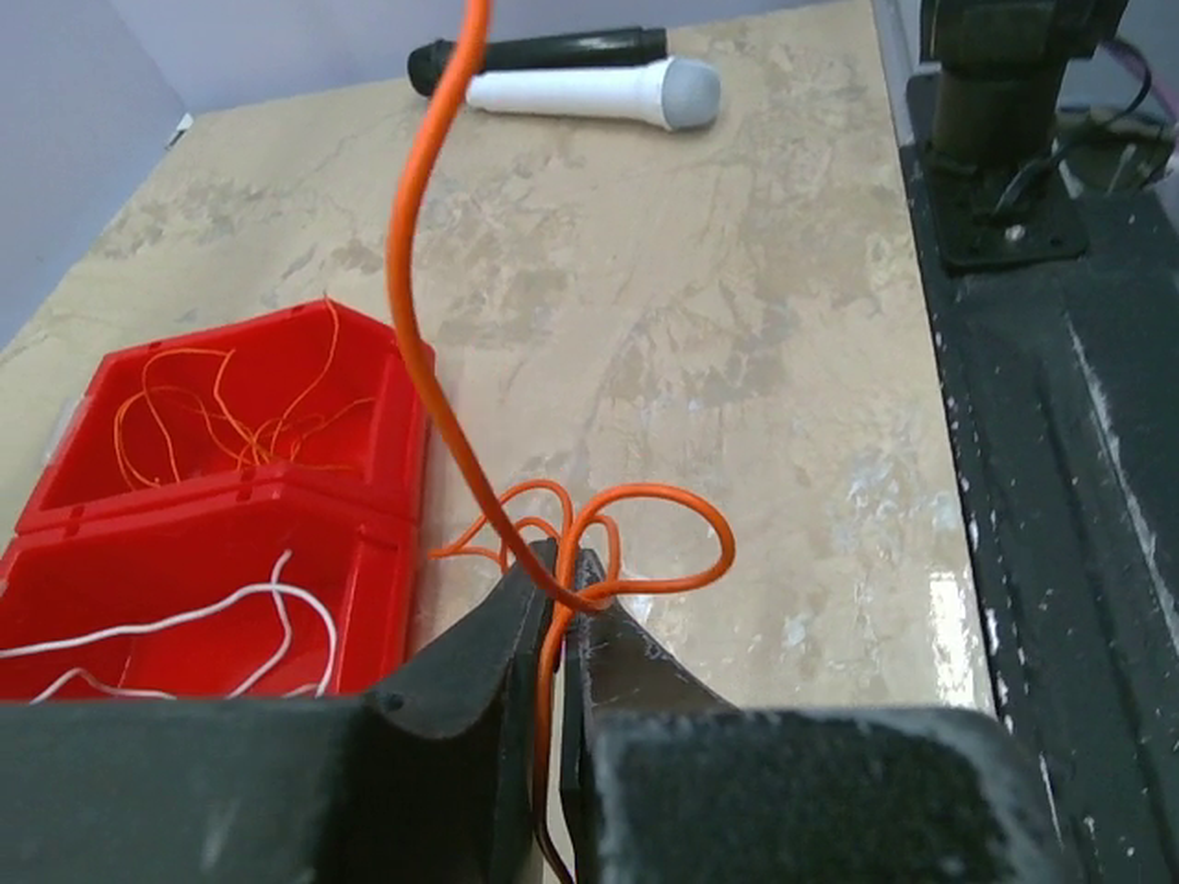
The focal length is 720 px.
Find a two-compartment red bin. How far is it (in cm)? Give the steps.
Pixel: (380, 599)
Opposite edges: (28, 502), (421, 495)
Span in the image = √((421 - 28)² + (502 - 495)²) = 393 px
Physical span ≈ 18.5 cm
Distance from the camera = focal length × physical span / span in the image = 720 × 18.5 / 393 = 33.9 cm
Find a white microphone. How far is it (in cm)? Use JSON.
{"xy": [590, 93], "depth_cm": 55.9}
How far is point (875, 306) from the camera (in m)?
0.398
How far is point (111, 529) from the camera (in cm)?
31.5
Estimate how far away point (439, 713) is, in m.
0.070
